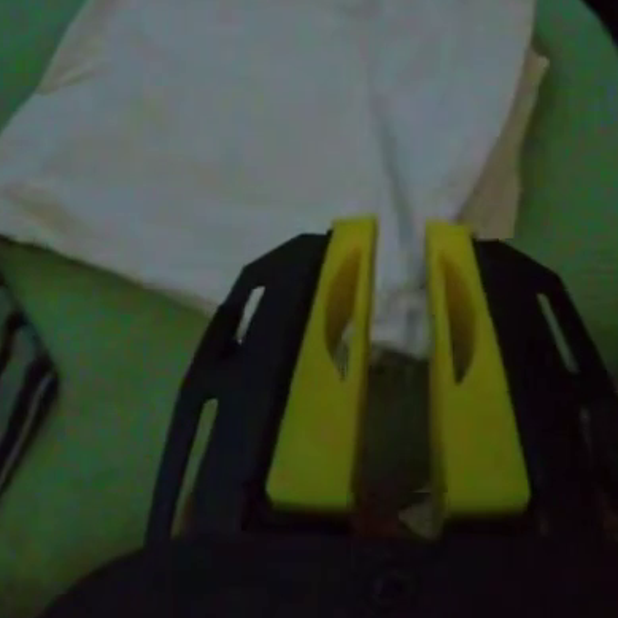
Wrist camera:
- Estimate the distance from the camera to pixel 604,116. Report lengths in inches. Leave out the unit.
= 12.5
- What's the camera's distance to pixel 583,84 in inches? Leave out the unit.
= 12.8
- Estimate the distance from the camera to pixel 301,216. Report lengths in inches. Leave out the unit.
= 12.9
- Could you work out the distance between pixel 583,84 and pixel 456,54 in inches? Leave out the unit.
= 5.1
- Pixel 84,291 — depth in inches? Leave out the unit.
= 13.6
- Distance of pixel 50,247 from camera < 6 inches? Yes or no?
= no
